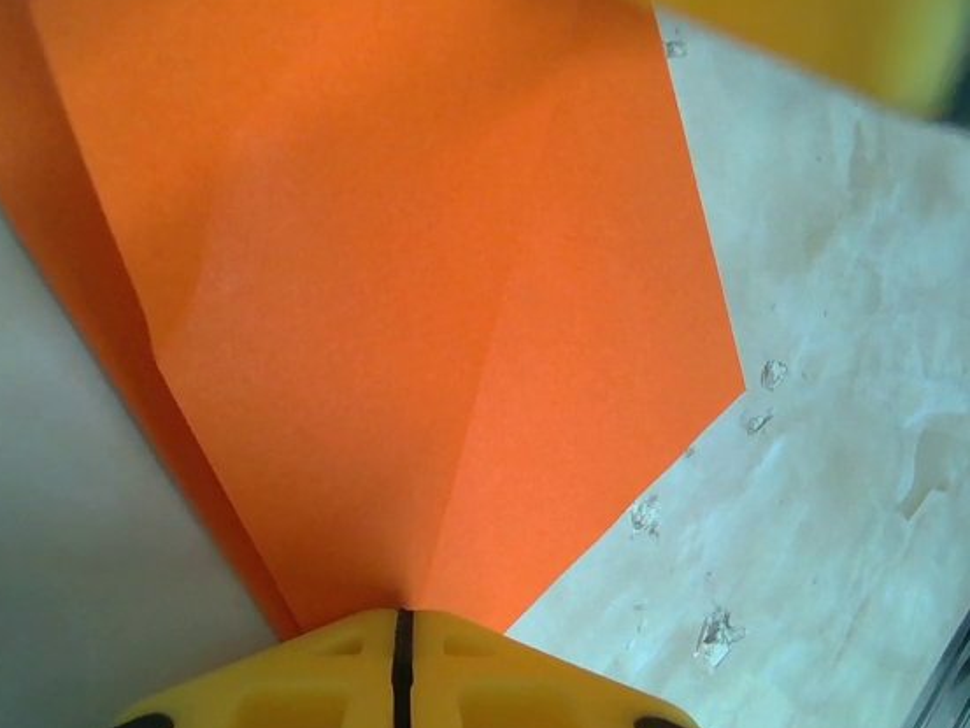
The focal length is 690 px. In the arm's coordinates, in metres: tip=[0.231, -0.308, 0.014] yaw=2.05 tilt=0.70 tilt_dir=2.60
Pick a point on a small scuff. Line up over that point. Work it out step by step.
Small scuff: pixel (718, 634)
Spot straight below the gripper: (401, 644)
Error right in the image ≈ 0.082 m
Error up in the image ≈ -0.021 m
Image right, in the arm's axes = (cos(yaw), sin(yaw)) = (cos(2.05), sin(2.05)) = (-0.461, 0.887)
Image up, in the arm's axes = (-sin(yaw), cos(yaw)) = (-0.887, -0.461)
Move = error right · image right + error up · image up = 0.082 · (-0.461, 0.887) + (-0.021) · (-0.887, -0.461) = (-0.019, 0.082) m
Goal = tip + move = (0.231, -0.308) + (-0.019, 0.082) = (0.212, -0.226) m
Distance to move = √((-0.019)² + 0.082²) = 0.084 m
Lined up before moving (within 0.02 m)? 0.084 ≥ 0.02, so no
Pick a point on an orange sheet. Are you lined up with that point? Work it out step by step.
Orange sheet: pixel (363, 221)
Spot straight below the gripper: (401, 644)
Error right in the image ≈ -0.007 m
Error up in the image ≈ 0.056 m
Image right, in the arm's axes = (cos(yaw), sin(yaw)) = (cos(2.05), sin(2.05)) = (-0.461, 0.887)
Image up, in the arm's axes = (-sin(yaw), cos(yaw)) = (-0.887, -0.461)
Move = error right · image right + error up · image up = -0.007 · (-0.461, 0.887) + 0.056 · (-0.887, -0.461) = (-0.046, -0.032) m
Goal = tip + move = (0.231, -0.308) + (-0.046, -0.032) = (0.185, -0.340) m
Distance to move = √((-0.046)² + (-0.032)²) = 0.056 m
Lined up (within 0.02 m)? 0.056 ≥ 0.02, so no
